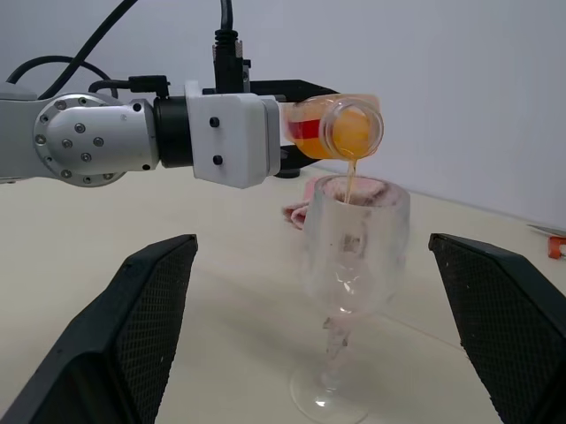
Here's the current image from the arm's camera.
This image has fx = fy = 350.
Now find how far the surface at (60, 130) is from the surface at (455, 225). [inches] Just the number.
21.4
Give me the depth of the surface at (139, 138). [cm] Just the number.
20.8
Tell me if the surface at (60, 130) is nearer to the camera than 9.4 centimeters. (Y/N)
N
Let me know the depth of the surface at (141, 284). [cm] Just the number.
6.8
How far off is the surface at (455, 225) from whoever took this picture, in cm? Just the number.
55.6
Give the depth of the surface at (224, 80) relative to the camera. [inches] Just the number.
8.1
